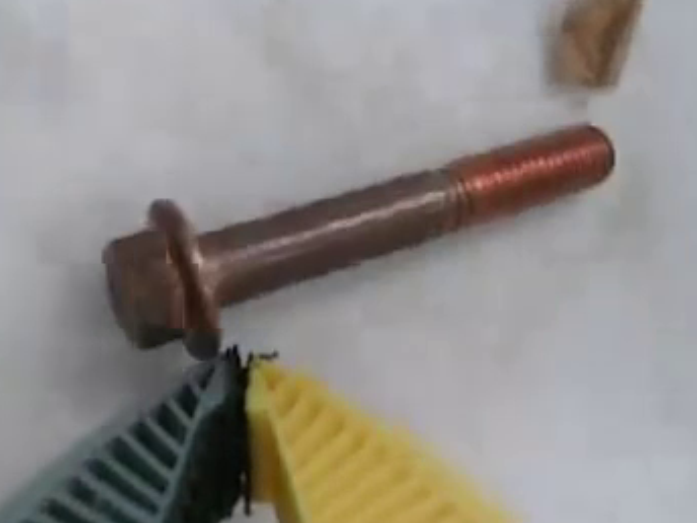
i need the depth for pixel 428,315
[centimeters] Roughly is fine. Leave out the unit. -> 16
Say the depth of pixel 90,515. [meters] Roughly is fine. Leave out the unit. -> 0.10
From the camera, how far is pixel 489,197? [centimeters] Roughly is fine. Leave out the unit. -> 15
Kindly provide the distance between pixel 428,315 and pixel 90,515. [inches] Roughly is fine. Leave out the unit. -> 3
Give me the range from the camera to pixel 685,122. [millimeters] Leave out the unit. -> 178
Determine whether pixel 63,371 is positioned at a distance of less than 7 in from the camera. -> Yes
